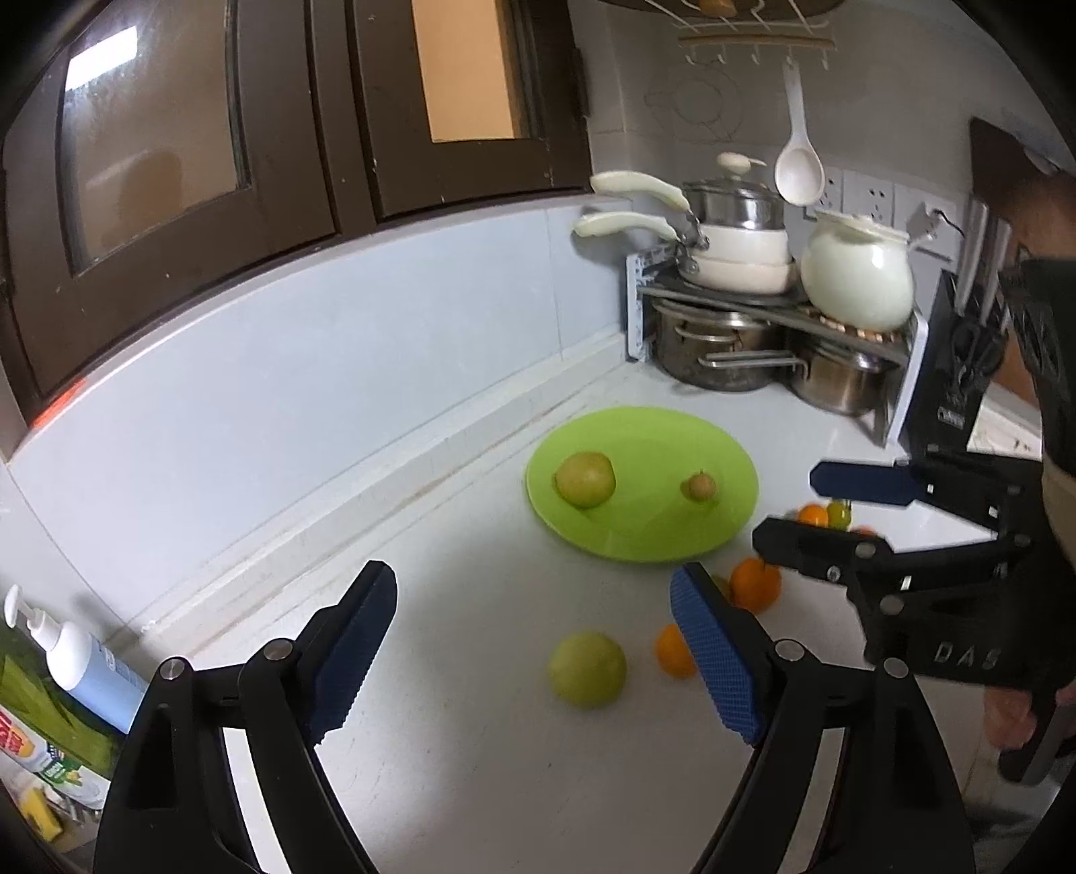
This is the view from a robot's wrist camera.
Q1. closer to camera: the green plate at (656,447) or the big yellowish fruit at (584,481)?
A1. big yellowish fruit

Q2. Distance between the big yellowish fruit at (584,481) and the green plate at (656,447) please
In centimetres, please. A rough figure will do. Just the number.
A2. 13

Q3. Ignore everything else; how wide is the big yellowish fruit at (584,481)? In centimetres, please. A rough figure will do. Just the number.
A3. 5

